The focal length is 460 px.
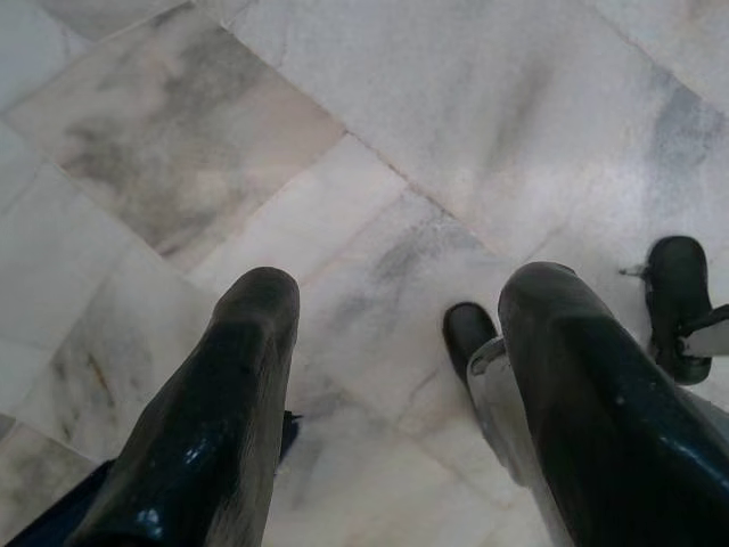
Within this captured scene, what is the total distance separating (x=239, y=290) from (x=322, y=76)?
545mm

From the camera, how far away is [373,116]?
57.1cm

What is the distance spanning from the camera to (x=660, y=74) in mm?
548

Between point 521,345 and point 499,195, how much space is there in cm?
50.4

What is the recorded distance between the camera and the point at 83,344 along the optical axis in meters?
0.596

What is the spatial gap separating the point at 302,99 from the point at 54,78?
322 millimetres

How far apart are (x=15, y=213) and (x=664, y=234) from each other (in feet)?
2.707

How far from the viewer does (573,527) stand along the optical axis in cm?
7.2

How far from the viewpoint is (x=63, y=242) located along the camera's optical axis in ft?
1.940

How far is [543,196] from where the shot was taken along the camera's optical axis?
1.842 feet

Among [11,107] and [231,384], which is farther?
[11,107]

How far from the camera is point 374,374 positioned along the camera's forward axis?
58.1 centimetres

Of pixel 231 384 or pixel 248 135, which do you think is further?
pixel 248 135

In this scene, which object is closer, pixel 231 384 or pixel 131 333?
pixel 231 384

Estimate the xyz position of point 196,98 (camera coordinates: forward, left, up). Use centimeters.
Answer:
(58.0, 21.8, 22.4)

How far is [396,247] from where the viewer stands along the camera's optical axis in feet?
1.888

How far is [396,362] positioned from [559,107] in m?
0.374

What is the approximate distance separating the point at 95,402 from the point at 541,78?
2.323 ft

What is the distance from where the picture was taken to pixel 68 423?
0.602 metres

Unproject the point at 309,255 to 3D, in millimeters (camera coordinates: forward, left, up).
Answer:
(580, 73, 22)

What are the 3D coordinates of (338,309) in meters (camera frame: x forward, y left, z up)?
(0.581, 0.035, -0.046)
